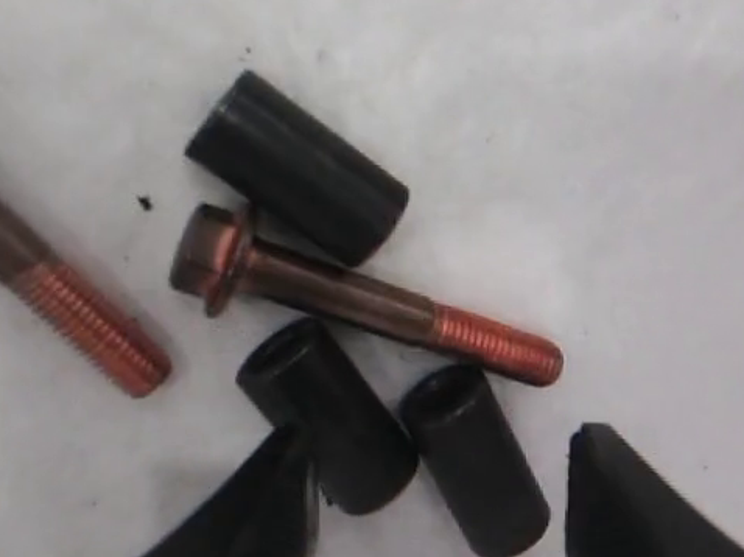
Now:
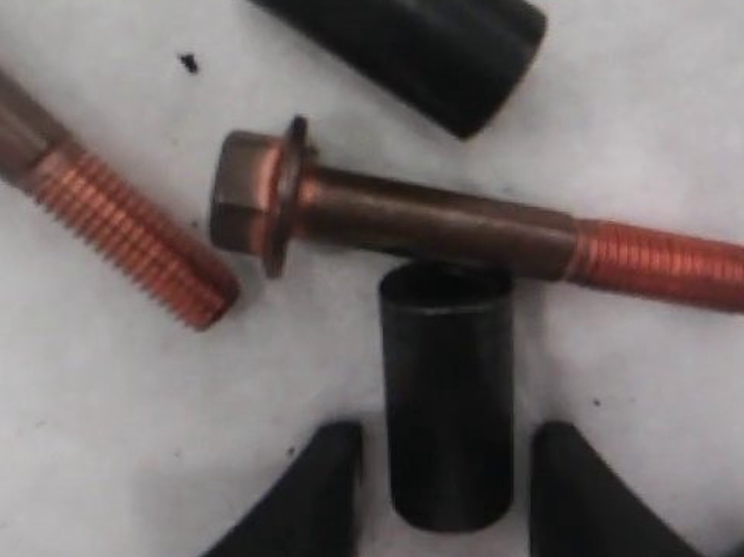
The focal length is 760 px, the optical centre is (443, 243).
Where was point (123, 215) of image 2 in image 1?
[88, 309]
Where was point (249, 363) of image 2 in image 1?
[168, 427]
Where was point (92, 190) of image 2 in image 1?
[66, 291]
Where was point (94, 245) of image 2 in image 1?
[61, 331]
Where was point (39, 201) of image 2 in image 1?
[23, 298]
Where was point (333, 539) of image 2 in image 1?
on the gripper
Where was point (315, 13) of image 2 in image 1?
[252, 184]
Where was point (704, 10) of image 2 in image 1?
[511, 189]
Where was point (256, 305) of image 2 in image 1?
[178, 382]
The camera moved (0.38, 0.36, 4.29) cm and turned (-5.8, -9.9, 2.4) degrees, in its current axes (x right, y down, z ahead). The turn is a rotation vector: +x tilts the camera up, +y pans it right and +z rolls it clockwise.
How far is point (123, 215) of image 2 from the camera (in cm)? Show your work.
Same point in image 1: (88, 309)
Lens distortion: small
With the camera's turn undone = (88, 309) rotated by (5.8, 9.9, -2.4) degrees = (240, 241)
Parallax in x = 240 - 123 = 117 px
Pixels from centre = 240 - 443 = -203 px
Depth = (focal length · move right - pixels from centre · move ahead) / parallax = (760 · 0.38 - (-203) · 4.29) / 117 = (288.8 - (-870.87)) / 117 = 1159.67 / 117 = 9.9 cm
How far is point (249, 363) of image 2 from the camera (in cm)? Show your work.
Same point in image 1: (168, 427)
Lens distortion: small
With the camera's turn undone = (168, 427) rotated by (5.8, 9.9, -2.4) degrees = (319, 349)
Parallax in x = 319 - 249 = 70 px
Pixels from centre = 319 - 443 = -124 px
Depth = (focal length · move right - pixels from centre · move ahead) / parallax = (760 · 0.38 - (-124) · 4.29) / 70 = (288.8 - (-531.96)) / 70 = 820.76 / 70 = 11.7 cm
